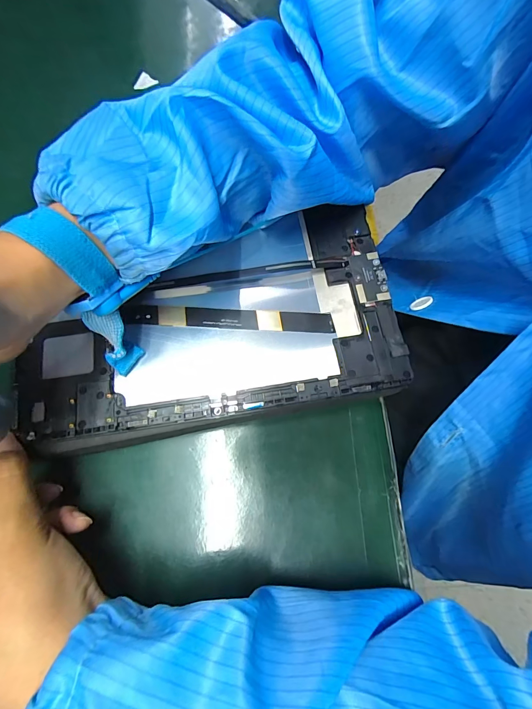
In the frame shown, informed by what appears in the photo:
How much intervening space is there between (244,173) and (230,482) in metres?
0.187

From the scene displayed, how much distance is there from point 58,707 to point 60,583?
40 millimetres

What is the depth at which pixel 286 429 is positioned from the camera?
22.5cm

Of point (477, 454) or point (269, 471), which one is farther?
point (477, 454)

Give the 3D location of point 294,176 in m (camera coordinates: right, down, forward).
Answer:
(0.015, -0.095, 0.180)

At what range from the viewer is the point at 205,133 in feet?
0.574

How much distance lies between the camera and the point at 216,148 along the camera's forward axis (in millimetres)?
181

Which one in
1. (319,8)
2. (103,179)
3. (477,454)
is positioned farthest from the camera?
(477,454)

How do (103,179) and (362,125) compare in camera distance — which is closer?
(103,179)

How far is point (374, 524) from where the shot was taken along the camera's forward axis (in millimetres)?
207

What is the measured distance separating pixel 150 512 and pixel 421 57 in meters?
0.305

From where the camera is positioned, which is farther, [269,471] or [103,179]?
[269,471]

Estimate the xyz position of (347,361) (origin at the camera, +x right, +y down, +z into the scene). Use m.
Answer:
(0.051, 0.004, 0.208)

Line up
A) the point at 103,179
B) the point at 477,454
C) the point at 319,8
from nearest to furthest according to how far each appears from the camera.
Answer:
the point at 103,179
the point at 319,8
the point at 477,454

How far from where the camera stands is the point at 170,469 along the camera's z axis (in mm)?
216

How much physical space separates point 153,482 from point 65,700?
0.103 m

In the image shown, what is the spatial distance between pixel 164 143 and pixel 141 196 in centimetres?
3.8

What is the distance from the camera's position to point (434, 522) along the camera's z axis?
1.117 ft

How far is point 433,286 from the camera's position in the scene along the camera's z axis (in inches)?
12.70

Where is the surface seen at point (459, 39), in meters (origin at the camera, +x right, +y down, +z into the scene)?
(0.099, -0.161, 0.171)

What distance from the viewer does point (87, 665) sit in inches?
4.80

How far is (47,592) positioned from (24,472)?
0.060 meters

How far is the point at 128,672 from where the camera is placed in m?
0.122
